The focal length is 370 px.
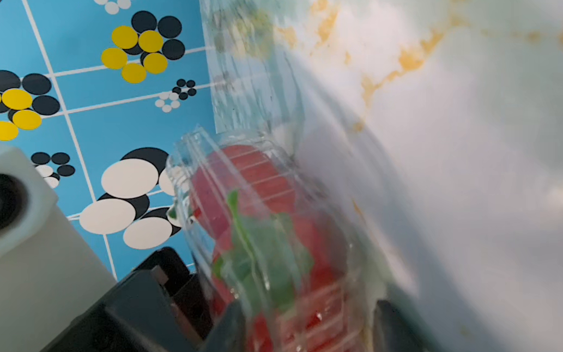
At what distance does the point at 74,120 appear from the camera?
1.566ft

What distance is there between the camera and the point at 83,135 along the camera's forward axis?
0.50 m

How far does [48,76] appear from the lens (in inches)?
16.85

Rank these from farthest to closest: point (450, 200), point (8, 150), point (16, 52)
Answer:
point (16, 52) → point (8, 150) → point (450, 200)

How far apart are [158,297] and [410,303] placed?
0.10 meters

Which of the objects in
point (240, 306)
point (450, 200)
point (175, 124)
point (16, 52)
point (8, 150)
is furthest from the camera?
point (175, 124)

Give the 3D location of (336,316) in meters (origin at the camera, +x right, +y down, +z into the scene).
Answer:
(0.015, 0.035, 0.107)

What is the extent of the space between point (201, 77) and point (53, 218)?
350 millimetres

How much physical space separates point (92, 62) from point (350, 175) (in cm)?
43.2

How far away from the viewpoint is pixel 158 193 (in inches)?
24.32

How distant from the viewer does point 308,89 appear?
0.376ft

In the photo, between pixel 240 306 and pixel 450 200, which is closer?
pixel 450 200

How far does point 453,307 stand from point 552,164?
36mm

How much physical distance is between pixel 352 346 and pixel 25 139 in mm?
505

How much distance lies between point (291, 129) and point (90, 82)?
0.40 meters

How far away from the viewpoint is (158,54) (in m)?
0.45

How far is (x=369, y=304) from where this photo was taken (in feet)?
0.35

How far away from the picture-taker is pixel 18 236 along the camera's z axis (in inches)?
6.20

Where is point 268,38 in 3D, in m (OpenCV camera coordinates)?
(-0.005, -0.053, 0.144)

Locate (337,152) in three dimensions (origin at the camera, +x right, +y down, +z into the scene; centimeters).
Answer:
(1.6, -0.7, 10.4)

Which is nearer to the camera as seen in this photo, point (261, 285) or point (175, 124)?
point (261, 285)

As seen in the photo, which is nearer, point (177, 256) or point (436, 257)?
point (436, 257)

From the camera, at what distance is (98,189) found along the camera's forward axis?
22.39 inches
